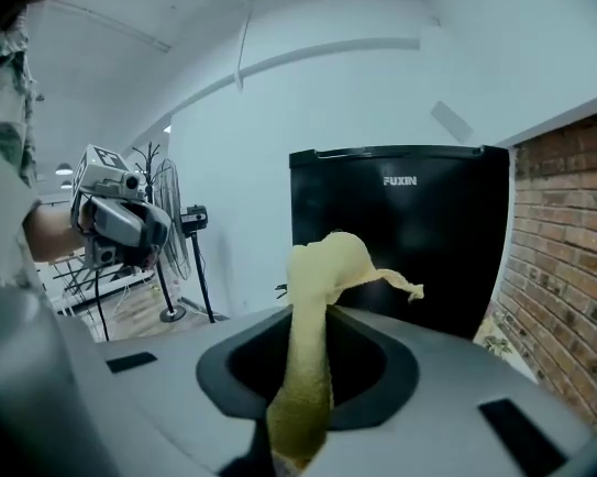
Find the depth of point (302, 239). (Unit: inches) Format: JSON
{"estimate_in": 13.1}
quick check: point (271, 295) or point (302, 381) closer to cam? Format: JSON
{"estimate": "point (302, 381)"}
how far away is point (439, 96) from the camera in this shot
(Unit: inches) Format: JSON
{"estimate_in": 20.4}
